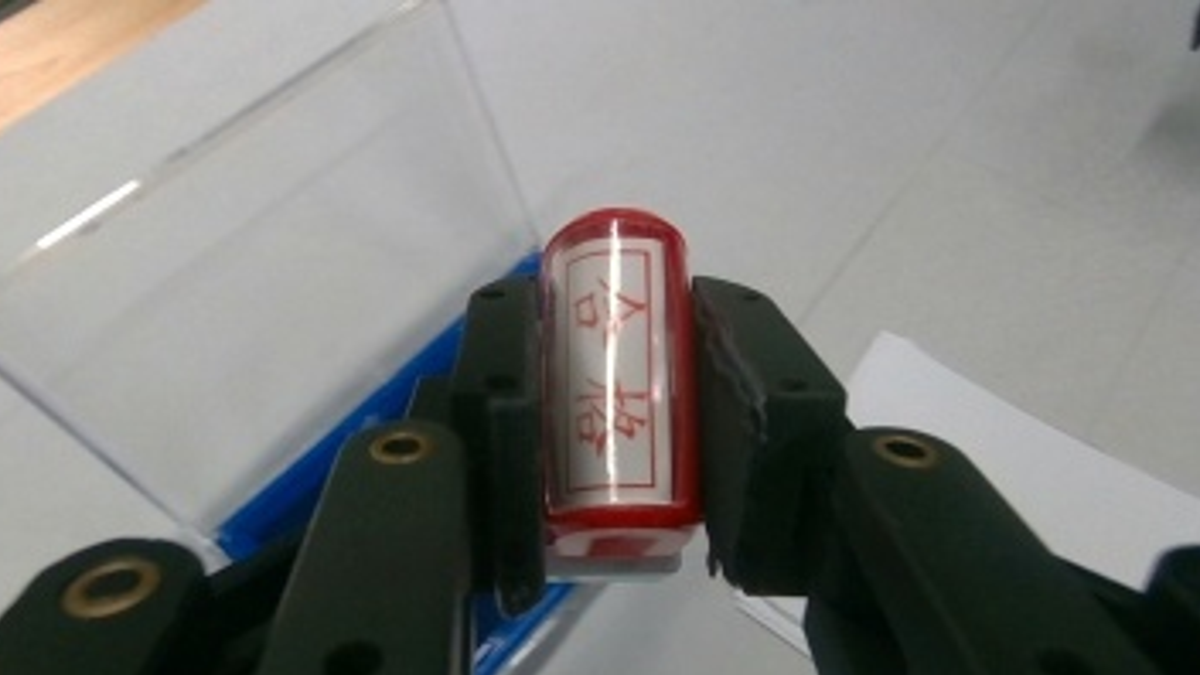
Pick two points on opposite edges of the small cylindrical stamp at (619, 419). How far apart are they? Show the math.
True size ~ 5.0 cm
Edge pixels: (612, 209), (625, 560)
Size in pixels = sqrt((625 - 612)**2 + (560 - 209)**2) = 351 px
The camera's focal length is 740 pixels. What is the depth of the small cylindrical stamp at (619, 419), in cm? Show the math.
Distance = focal length * true size / size in pixels = 740 * 5.0 / 351 = 10.5 cm
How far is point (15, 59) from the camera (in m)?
0.354
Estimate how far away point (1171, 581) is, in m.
0.064
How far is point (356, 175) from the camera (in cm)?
20.9
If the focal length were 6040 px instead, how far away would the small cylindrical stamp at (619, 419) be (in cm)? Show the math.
Distance = focal length * true size / size in pixels = 6040 * 5.0 / 351 = 86.0 cm
